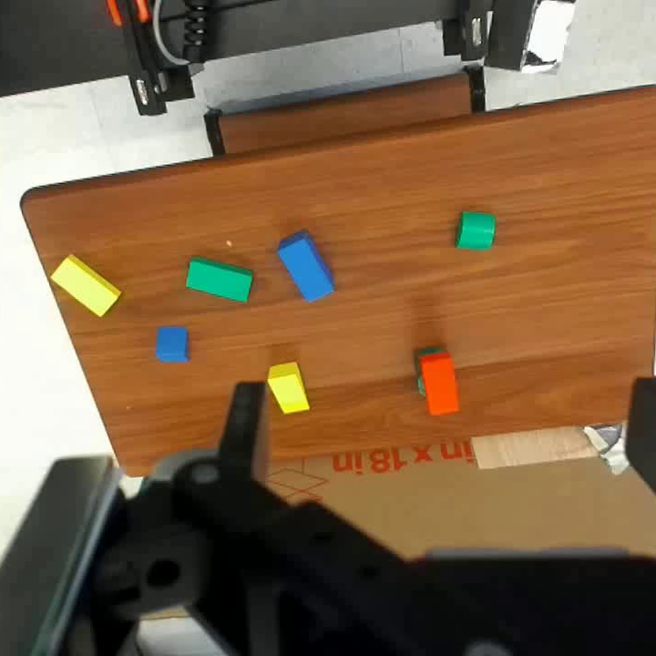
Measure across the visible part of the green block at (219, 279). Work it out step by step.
True size ≈ 6.2 cm
Edge pixels: (188, 271), (249, 287)
Size in pixels = √((249 - 188)² + (287 - 271)²) = 63 px
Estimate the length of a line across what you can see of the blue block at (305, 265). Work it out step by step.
True size ≈ 6.5 cm
Edge pixels: (289, 236), (323, 296)
Size in pixels = √((323 - 289)² + (296 - 236)²) = 69 px
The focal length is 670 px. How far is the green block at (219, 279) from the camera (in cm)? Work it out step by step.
Depth = focal length × true size / size in pixels = 670 × 6.2 / 63 = 65.9 cm
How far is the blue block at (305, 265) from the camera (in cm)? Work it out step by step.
Depth = focal length × true size / size in pixels = 670 × 6.5 / 69 = 63.1 cm
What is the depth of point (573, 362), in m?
0.691
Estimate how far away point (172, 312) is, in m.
0.681
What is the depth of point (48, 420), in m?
1.719
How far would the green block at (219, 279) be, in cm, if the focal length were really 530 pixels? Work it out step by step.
Depth = focal length × true size / size in pixels = 530 × 6.2 / 63 = 52.2 cm
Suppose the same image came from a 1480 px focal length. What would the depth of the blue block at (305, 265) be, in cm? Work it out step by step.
Depth = focal length × true size / size in pixels = 1480 × 6.5 / 69 = 139.4 cm
